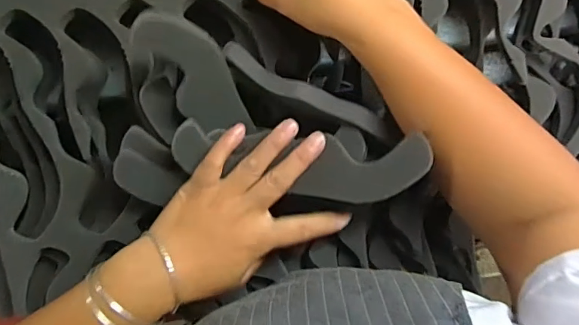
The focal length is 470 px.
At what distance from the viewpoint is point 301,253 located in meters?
0.43

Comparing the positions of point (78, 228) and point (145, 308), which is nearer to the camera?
point (145, 308)

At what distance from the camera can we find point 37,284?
1.462 ft

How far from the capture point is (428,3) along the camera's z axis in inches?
16.56

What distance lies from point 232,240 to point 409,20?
21.6 centimetres

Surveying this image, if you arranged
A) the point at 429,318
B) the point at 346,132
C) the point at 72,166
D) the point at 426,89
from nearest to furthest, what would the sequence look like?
1. the point at 429,318
2. the point at 426,89
3. the point at 346,132
4. the point at 72,166

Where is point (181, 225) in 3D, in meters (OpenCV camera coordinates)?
(-0.083, 0.048, 0.358)

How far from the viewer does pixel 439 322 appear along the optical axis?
0.833 ft

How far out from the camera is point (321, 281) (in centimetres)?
31.5

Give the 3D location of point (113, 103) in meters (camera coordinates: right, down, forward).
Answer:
(-0.178, -0.060, 0.474)

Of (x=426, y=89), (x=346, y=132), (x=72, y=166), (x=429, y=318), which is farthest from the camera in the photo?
(x=72, y=166)

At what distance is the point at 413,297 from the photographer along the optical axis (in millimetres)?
278

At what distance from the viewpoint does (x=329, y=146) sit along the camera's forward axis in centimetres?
37.2

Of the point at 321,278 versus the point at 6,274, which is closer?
the point at 321,278

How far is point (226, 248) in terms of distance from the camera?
35.4 cm

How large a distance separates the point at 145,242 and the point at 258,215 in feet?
0.29

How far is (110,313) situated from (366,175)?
21.3 cm

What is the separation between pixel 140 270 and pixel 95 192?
5.11 inches

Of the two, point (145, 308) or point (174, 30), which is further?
point (174, 30)

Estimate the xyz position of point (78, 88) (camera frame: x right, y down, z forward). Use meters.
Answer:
(-0.195, -0.068, 0.430)

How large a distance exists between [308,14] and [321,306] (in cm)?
21.4

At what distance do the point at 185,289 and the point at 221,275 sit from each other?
0.092ft

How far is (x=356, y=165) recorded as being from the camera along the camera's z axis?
369mm
